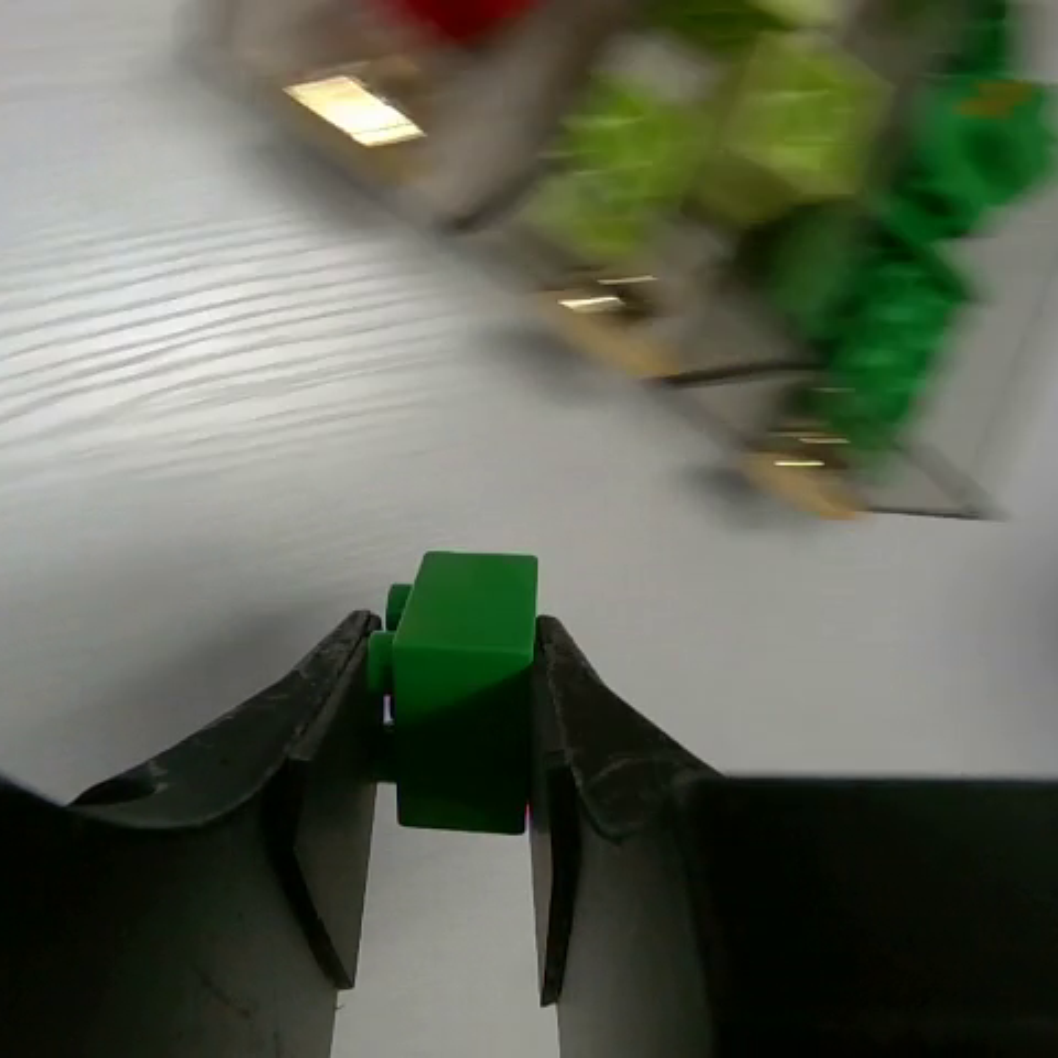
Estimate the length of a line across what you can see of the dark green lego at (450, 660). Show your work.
Actual size: about 4.2 cm
Edges: (443, 828), (456, 555)
Size in the image = sqrt((456 - 443)^2 + (828 - 555)^2) = 273 px
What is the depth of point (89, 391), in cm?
20.4
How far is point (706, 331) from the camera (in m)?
0.260
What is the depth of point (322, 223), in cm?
22.0
